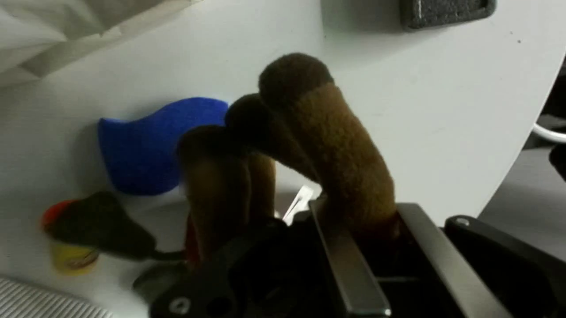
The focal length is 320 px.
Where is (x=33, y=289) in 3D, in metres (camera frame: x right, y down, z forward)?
(-0.264, 0.136, 0.342)

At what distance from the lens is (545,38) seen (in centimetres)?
23.1

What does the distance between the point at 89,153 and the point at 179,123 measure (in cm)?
10.6

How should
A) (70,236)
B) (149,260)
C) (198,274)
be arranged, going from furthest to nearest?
1. (149,260)
2. (70,236)
3. (198,274)

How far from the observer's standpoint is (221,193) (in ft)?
0.42

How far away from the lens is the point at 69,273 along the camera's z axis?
0.30 m

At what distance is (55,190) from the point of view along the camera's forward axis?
1.022ft

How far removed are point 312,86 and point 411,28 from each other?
0.15 m

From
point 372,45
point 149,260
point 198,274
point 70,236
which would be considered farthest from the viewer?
point 149,260

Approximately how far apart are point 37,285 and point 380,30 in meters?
0.44

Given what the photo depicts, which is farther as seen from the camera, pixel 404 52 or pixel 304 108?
pixel 404 52

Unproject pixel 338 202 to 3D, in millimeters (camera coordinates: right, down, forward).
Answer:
(17, 14, 107)

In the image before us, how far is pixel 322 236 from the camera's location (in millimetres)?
103

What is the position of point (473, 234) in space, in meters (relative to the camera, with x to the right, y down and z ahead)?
(0.068, 0.027, 0.116)

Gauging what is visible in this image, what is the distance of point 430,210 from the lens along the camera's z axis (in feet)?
0.95

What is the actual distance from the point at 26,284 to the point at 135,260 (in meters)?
0.13

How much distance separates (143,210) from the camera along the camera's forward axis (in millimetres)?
313

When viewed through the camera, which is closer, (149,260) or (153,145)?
(153,145)

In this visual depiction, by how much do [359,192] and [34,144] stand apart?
31.6 centimetres

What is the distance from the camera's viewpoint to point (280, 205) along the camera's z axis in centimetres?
29.5

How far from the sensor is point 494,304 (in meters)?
0.07

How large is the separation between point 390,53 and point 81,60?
9.62 inches
